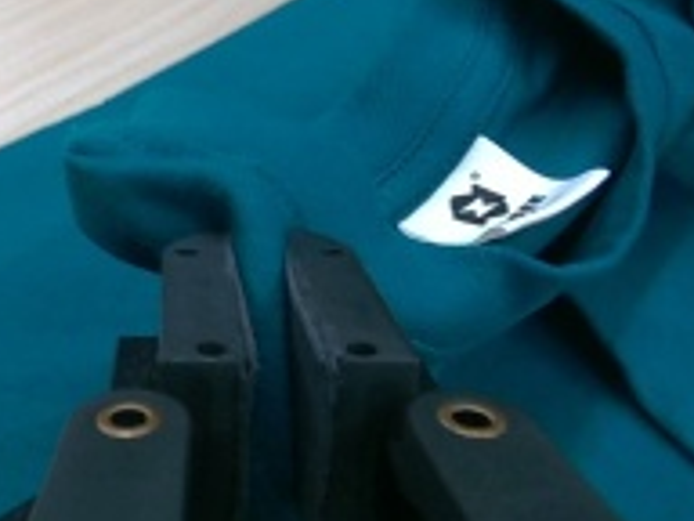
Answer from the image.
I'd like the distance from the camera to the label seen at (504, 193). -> Around 15.5 cm
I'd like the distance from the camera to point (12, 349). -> Around 17.2 cm
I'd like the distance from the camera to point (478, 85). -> Around 17.4 cm
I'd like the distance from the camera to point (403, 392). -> Around 7.9 cm
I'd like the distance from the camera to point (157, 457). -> Around 6.3 cm
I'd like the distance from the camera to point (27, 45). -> Around 26.9 cm
